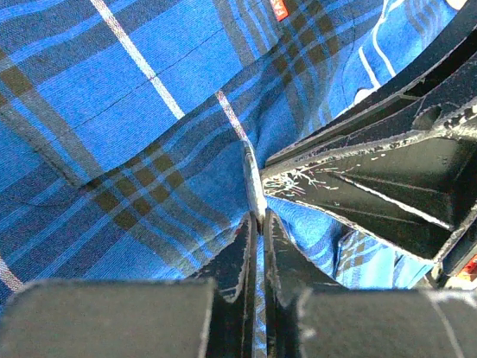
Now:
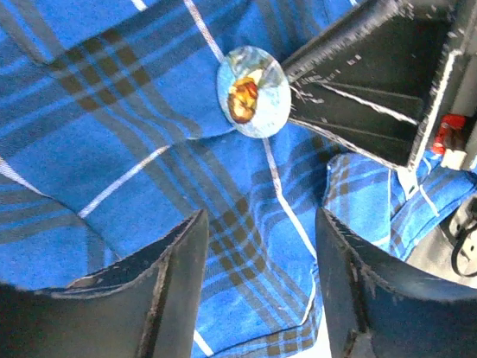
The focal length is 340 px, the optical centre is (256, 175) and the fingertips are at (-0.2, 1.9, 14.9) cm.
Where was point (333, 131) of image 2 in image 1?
[349, 217]
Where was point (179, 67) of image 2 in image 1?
[211, 163]
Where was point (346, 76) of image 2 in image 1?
[366, 169]
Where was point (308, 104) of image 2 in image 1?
[320, 189]
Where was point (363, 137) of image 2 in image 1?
[381, 222]
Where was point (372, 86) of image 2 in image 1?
[395, 179]
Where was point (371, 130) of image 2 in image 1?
[390, 215]
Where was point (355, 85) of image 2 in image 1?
[376, 177]
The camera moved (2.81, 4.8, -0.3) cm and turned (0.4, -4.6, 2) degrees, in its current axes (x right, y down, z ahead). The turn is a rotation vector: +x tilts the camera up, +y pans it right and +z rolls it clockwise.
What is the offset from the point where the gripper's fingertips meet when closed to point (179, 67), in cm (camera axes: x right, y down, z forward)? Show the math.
Match in image 1: (211, 163)
Lens distortion: small
With the camera's turn undone = (211, 163) rotated by (-0.4, 4.6, -2) degrees = (238, 167)
Parallax in y = 167 - 67 = 100 px
Pixels from centre = 167 - 175 = -8 px
Depth = (focal length * move down - pixels from centre * move ahead) / parallax = (340 * 4.8 - (-8) * (-0.3)) / 100 = (1632 - 2.4) / 100 = 1629.6 / 100 = 16.3 cm
Right of the camera = (x - centre x) * depth / focal length = (179 - 256) * 16.3 / 340 = -3.7 cm
Down from the camera = (y - centre y) * depth / focal length = (67 - 175) * 16.3 / 340 = -5.2 cm
Offset = (right, down, depth) - fingertips = (-3.7, -5.2, 16.3) - (-0.2, 1.9, 14.9) = (-3.5, -7.1, 1.4) cm
If I closed now, would that point be between the fingertips? no
